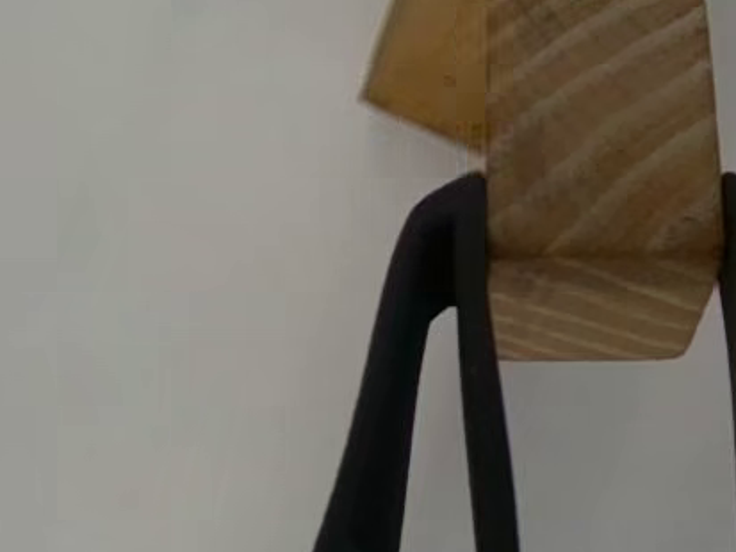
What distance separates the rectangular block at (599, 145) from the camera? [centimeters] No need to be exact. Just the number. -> 12
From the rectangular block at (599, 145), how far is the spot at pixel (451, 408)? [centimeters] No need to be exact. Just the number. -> 19
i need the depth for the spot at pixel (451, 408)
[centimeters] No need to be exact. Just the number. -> 31
